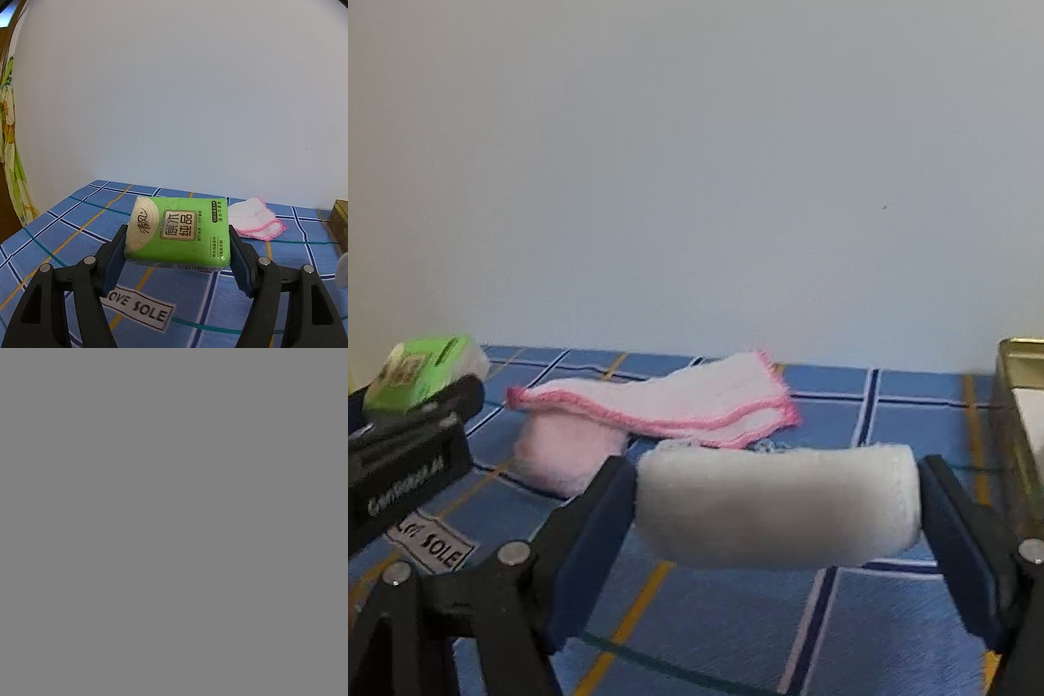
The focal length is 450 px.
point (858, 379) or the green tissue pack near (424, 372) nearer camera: green tissue pack near (424, 372)
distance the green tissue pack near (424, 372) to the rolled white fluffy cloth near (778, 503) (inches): 6.1
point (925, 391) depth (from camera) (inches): 11.3
